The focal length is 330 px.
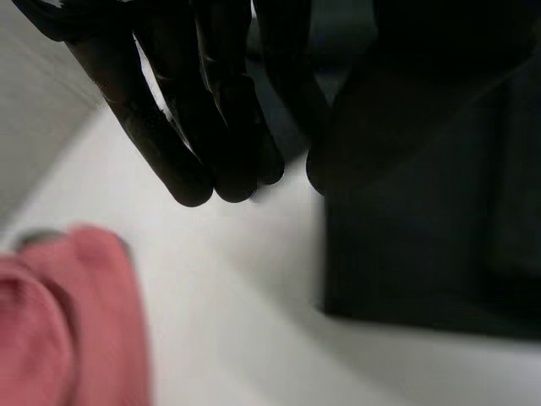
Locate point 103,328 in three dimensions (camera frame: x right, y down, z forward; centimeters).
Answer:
(-15.1, 11.1, 29.7)

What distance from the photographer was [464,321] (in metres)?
0.175

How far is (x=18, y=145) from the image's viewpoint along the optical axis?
1.955 ft

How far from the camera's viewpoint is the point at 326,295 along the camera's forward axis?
214mm

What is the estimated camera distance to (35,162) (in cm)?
62.3

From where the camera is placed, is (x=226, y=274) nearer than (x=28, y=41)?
Yes

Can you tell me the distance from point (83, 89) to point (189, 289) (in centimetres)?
55.6

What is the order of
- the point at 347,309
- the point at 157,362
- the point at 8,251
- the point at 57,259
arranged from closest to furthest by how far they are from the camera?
1. the point at 347,309
2. the point at 157,362
3. the point at 57,259
4. the point at 8,251

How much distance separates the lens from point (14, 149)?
594 millimetres

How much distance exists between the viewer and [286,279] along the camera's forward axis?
244 mm

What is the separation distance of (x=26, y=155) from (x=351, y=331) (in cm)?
66.9

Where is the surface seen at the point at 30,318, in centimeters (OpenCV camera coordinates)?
(-21.8, 10.2, 29.7)

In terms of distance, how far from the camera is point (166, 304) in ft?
0.949

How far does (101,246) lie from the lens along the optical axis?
340 mm

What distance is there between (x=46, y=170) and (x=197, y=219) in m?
0.491

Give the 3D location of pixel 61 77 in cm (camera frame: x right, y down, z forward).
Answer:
(-39.1, -24.0, 61.3)

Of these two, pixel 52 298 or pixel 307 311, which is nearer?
pixel 307 311

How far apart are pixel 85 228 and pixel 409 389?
0.325 metres

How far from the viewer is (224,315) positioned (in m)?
0.256

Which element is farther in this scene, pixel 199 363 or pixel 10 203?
pixel 10 203

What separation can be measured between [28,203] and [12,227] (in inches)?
1.99

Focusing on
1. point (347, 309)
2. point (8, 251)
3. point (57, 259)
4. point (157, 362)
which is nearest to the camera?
point (347, 309)

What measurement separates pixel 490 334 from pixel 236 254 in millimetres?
181
